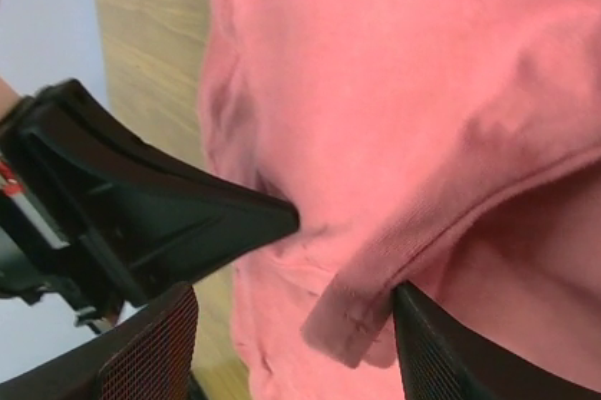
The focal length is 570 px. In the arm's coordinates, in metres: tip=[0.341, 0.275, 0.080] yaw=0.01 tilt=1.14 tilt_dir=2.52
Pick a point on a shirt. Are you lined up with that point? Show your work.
Shirt: pixel (453, 60)
Where the gripper would land if it went straight down: (342, 281)
Error right in the picture: about -0.002 m
Error up in the picture: about 0.057 m
Picture right, in the arm's axes = (cos(yaw), sin(yaw)) = (cos(0.01), sin(0.01)) = (1.000, 0.010)
Picture up, in the arm's axes = (-sin(yaw), cos(yaw)) = (-0.010, 1.000)
Move = error right * picture right + error up * picture up = -0.002 * (1.000, 0.010) + 0.057 * (-0.010, 1.000) = (-0.003, 0.057) m
New position = tip + move = (0.341, 0.275) + (-0.003, 0.057) = (0.338, 0.332) m
Distance to move = sqrt((-0.003)^2 + 0.057^2) = 0.057 m
Lined up (within 0.02 m)? 0.057 >= 0.02, so no
